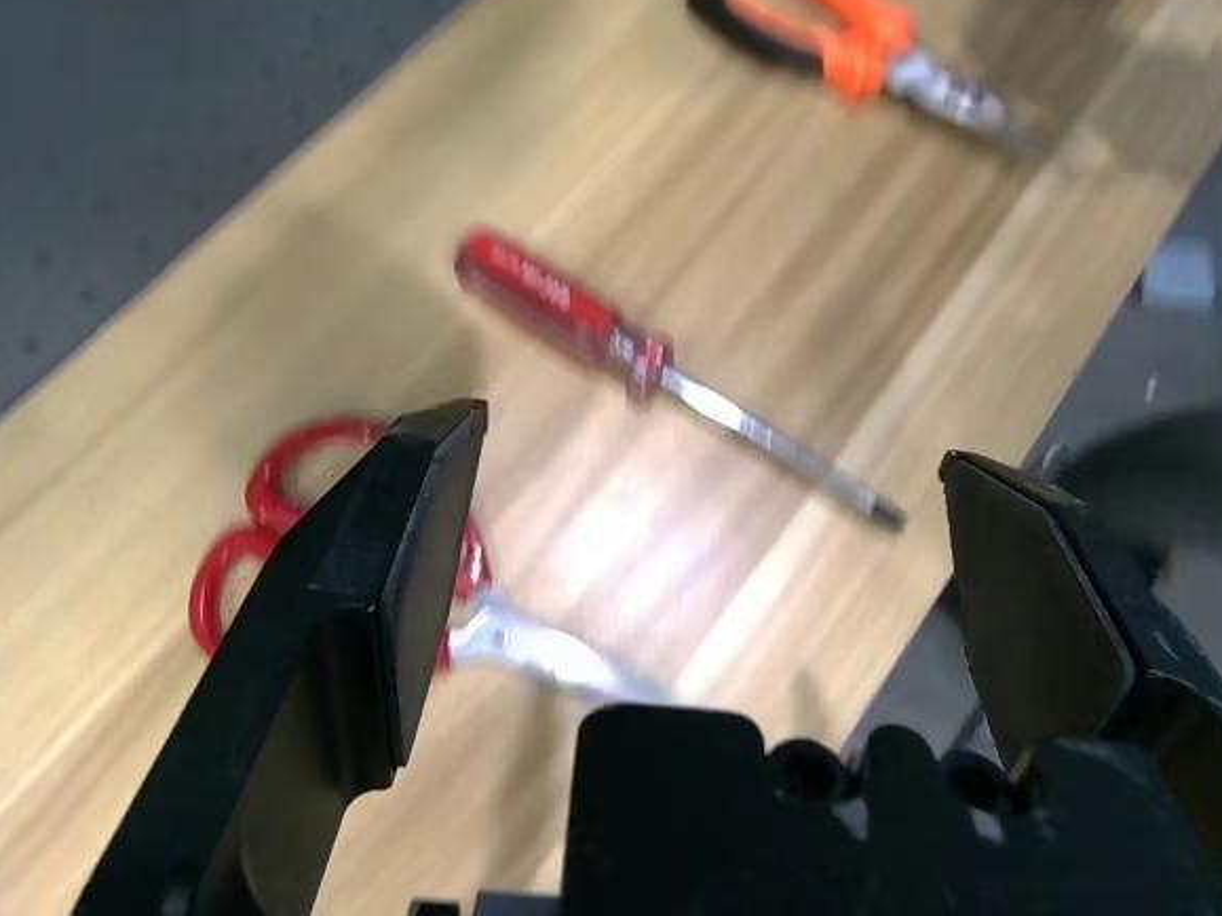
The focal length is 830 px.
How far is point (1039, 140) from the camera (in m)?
0.33
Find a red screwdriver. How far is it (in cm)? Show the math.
Location: (494, 266)
Edges: (461, 243), (892, 529)
Size in the image = sqrt((892 - 461)**2 + (529 - 243)**2) = 517 px
Actual size ~ 18.1 cm
Distance = focal length * actual size / size in the image = 830 * 18.1 / 517 = 29.1 cm
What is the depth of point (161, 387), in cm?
30.0
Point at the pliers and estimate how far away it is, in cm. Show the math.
Location: (870, 60)
Edges: (842, 95), (898, 5)
Size in the image = sqrt((898 - 842)**2 + (95 - 5)**2) = 106 px
Actual size ~ 4.3 cm
Distance = focal length * actual size / size in the image = 830 * 4.3 / 106 = 33.7 cm
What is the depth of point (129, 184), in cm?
26.7
